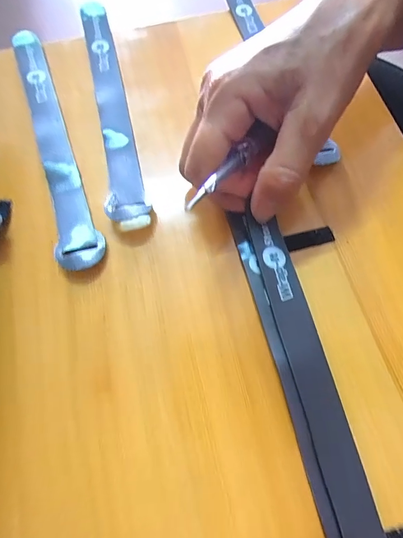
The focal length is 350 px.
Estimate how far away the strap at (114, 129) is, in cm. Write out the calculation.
Endpoints: (81, 5), (133, 230)
Physical size ≈ 15.6 cm
Size in pixels = √((133 − 81)² + (230 − 5)²) = 231 px
Distance from the camera = focal length × physical size ÷ size in pixels = 350 × 15.6 ÷ 231 = 23.6 cm
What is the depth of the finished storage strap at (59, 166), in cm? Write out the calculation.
Endpoints: (33, 32), (82, 271)
Physical size ≈ 16.0 cm
Size in pixels = √((82 − 33)² + (271 − 32)²) = 244 px
Distance from the camera = focal length × physical size ÷ size in pixels = 350 × 16.0 ÷ 244 = 23.0 cm
